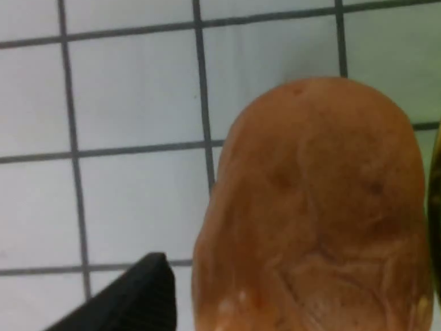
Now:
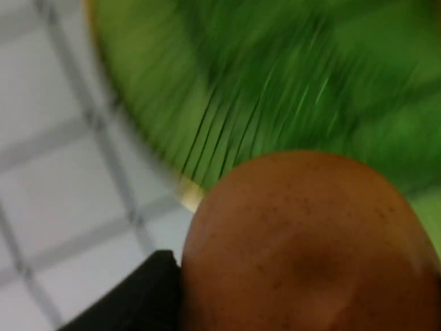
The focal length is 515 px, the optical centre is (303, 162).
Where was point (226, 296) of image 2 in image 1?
moved
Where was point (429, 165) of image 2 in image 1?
out of view
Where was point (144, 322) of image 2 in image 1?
on the gripper
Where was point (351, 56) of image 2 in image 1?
out of view
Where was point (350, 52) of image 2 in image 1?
out of view
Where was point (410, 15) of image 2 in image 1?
out of view
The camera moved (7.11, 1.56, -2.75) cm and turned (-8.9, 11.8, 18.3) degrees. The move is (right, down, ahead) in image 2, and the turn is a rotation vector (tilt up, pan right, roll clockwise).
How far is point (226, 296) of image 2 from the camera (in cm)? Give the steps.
In image 1: it moved, so can't triangulate
Estimated depth ≈ 8.9 cm
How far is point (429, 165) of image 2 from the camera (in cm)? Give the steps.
In image 1: out of view, so can't triangulate
Estimated depth ≈ 21.7 cm
